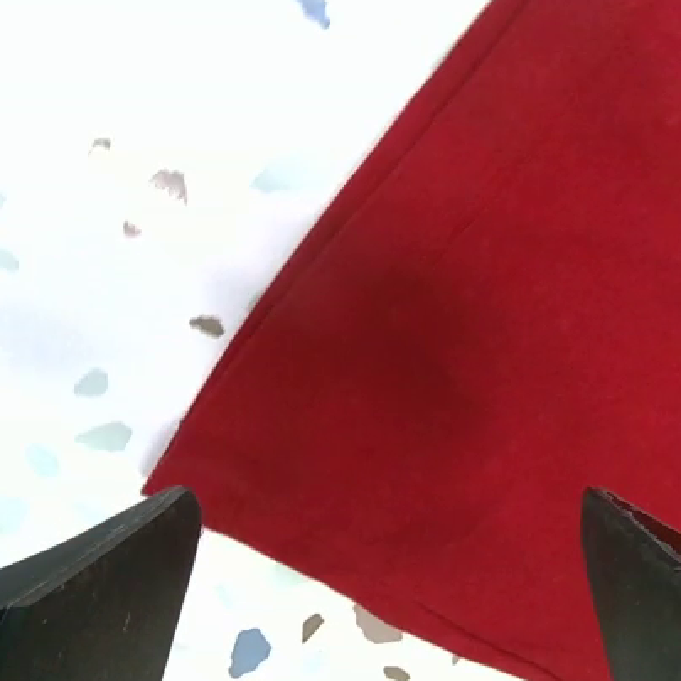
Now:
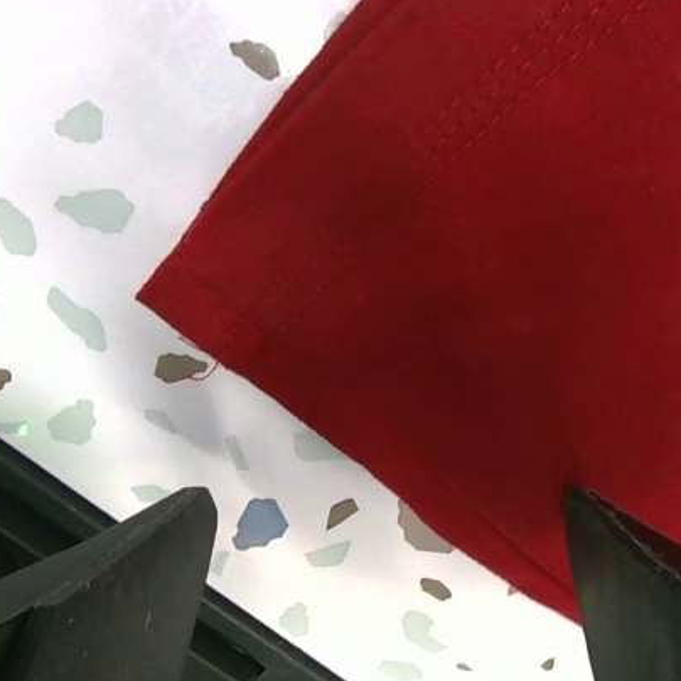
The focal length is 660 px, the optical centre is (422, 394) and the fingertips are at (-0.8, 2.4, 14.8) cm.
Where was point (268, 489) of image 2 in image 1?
[252, 621]
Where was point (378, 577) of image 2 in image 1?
[346, 674]
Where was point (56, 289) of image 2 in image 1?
[76, 497]
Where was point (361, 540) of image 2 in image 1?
[329, 646]
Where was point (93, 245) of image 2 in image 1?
[103, 461]
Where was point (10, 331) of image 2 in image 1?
[39, 533]
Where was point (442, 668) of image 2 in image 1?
out of view
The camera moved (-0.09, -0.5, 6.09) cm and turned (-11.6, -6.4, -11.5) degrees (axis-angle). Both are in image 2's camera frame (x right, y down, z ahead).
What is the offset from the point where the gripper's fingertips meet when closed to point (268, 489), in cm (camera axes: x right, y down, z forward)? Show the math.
In image 1: (252, 621)
Lens distortion: small
Without the rotation = (252, 621) rotated by (11.6, 6.4, 11.5) degrees = (308, 448)
Shift in y = 448 - 489 = -41 px
Pixels from centre = 448 - 394 = 54 px
Depth = (focal length × move down - pixels from centre × move ahead) / shift = (660 × (-0.5) - 54 × 6.09) / (-41) = (-330 - 328.86) / (-41) = -658.86 / (-41) = 16.1 cm
Right of the camera = (x - centre x) × depth / focal length = (268 - 422) × 16.1 / 660 = -3.8 cm
Down from the camera = (y - centre y) × depth / focal length = (489 - 394) × 16.1 / 660 = 2.3 cm
Offset = (right, down, depth) - fingertips = (-3.8, 2.3, 16.1) - (-0.8, 2.4, 14.8) = (-3.0, -0.1, 1.3) cm
Would the fingertips close on that exact spot? maybe
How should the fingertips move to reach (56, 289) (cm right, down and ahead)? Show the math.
In image 1: (76, 497)
Lens distortion: small
Without the rotation = (76, 497) rotated by (11.6, 6.4, 11.5) degrees = (165, 301)
Shift in x = 165 - 56 = 109 px
Pixels from centre = 165 - 422 = -257 px
Depth = (focal length × move right - pixels from centre × move ahead) / shift = (660 × (-0.09) - (-257) × 6.09) / 109 = (-59.4 - (-1565.13)) / 109 = 1505.73 / 109 = 13.8 cm
Right of the camera = (x - centre x) × depth / focal length = (56 - 422) × 13.8 / 660 = -7.7 cm
Down from the camera = (y - centre y) × depth / focal length = (289 - 394) × 13.8 / 660 = -2.2 cm
Offset = (right, down, depth) - fingertips = (-7.7, -2.2, 13.8) - (-0.8, 2.4, 14.8) = (-6.9, -4.6, -1.0) cm
Would the fingertips close on that exact spot? no
